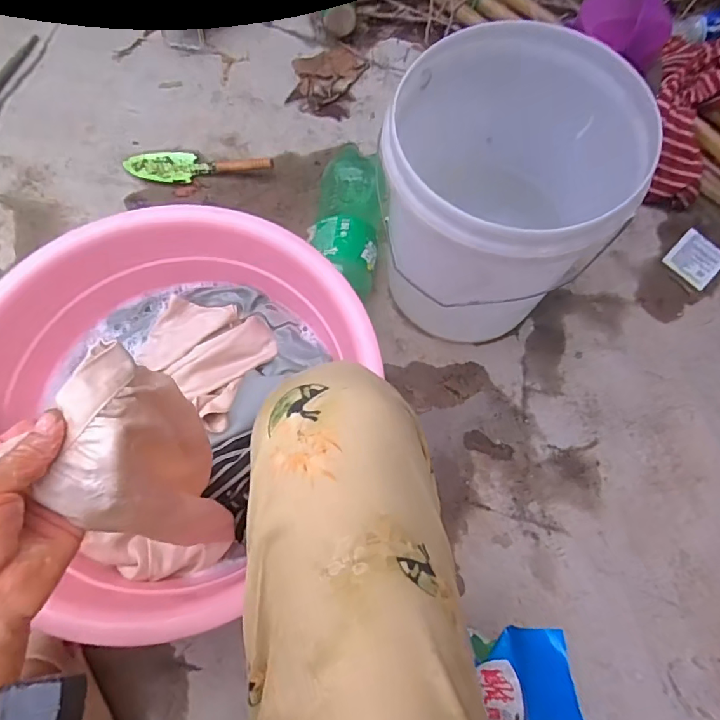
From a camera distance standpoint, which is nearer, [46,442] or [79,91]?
[46,442]

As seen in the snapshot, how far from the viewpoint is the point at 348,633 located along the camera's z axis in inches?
10.38

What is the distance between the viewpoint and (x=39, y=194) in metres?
0.85

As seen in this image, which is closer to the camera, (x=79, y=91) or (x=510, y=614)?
(x=510, y=614)

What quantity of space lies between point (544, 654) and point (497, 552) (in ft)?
0.53

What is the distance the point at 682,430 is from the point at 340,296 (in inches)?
21.68

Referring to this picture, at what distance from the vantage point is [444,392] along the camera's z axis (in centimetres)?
74.4

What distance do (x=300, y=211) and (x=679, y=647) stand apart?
2.762 feet

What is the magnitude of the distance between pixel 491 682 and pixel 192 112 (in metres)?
1.00

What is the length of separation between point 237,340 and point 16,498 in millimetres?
399

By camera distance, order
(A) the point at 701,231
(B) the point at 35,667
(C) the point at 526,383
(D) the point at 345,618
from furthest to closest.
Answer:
(A) the point at 701,231
(C) the point at 526,383
(B) the point at 35,667
(D) the point at 345,618

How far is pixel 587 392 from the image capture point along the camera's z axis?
2.444ft

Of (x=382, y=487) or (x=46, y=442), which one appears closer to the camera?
(x=382, y=487)

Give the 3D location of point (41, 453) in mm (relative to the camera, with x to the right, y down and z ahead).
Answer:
(-191, 56, 295)

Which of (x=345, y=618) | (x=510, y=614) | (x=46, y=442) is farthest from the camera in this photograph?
(x=510, y=614)

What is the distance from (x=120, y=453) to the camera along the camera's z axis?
1.059 ft

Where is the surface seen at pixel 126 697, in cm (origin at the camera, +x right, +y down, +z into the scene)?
(-28.6, 41.3, 60.0)

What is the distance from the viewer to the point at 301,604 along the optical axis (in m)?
0.28

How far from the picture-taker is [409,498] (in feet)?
0.93

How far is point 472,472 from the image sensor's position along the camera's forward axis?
70.6 cm

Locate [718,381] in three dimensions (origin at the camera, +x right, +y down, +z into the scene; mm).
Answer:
(557, 33, 763)

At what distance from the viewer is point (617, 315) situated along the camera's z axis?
78.3 centimetres

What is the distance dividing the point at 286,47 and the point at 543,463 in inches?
35.28
